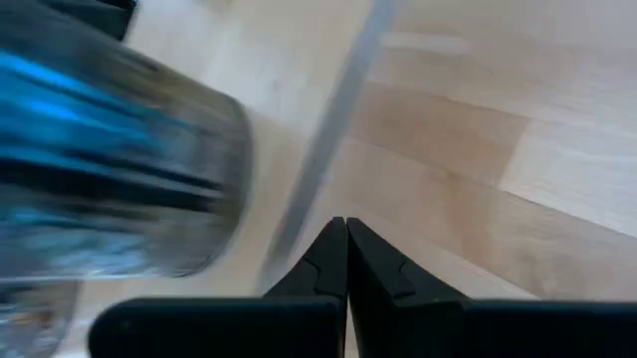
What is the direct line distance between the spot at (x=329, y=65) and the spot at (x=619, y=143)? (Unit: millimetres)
Best guess: 217 mm.
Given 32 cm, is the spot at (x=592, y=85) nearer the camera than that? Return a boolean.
True
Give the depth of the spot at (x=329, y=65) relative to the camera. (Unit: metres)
Roughly 0.301 m.
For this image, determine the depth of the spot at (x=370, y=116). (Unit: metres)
Looks like 0.261 m.
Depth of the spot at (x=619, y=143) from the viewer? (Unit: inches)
6.4 in.
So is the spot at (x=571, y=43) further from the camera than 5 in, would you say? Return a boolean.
True
